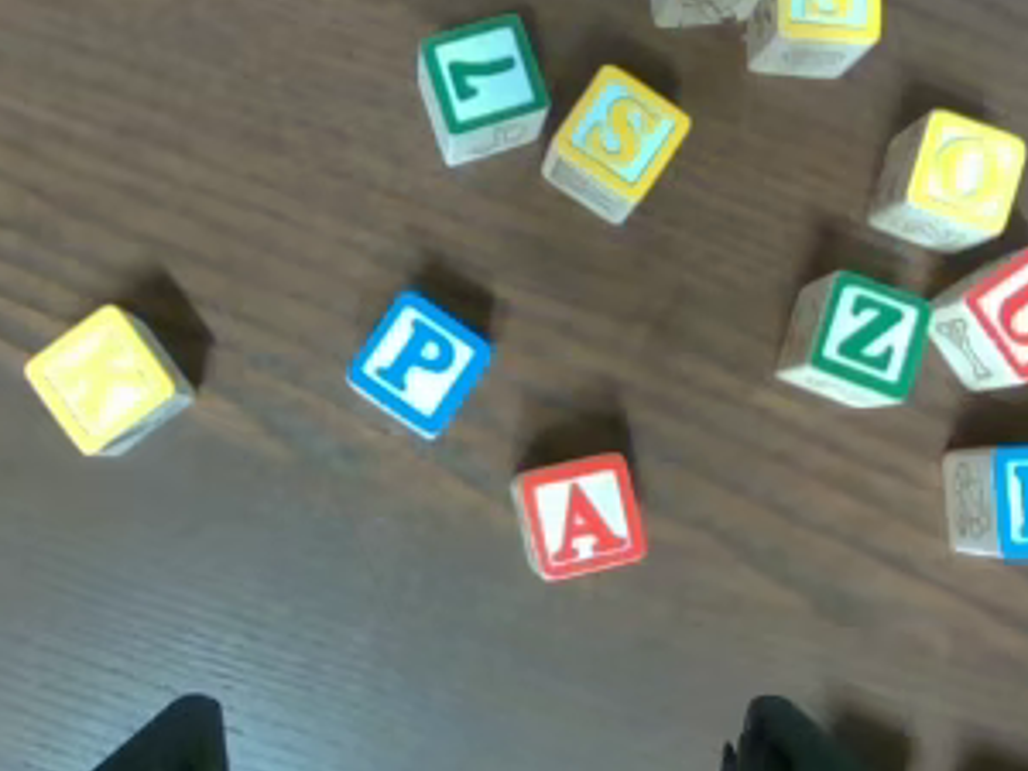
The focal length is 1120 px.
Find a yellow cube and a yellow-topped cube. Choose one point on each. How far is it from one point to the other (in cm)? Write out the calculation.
Yellow cube: pixel (107, 382), depth ≈ 29.9 cm
Yellow-topped cube: pixel (817, 22), depth ≈ 31.9 cm
Difference across the image ≈ 22.2 cm
Depth difference = 31.9 − 29.9 = 2.0 cm
Distance = √(difference across the image² + depth difference²) = √(22.2² + 2.0²) = 22.3 cm
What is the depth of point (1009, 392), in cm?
34.2
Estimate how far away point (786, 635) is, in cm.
33.1
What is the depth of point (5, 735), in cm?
31.8
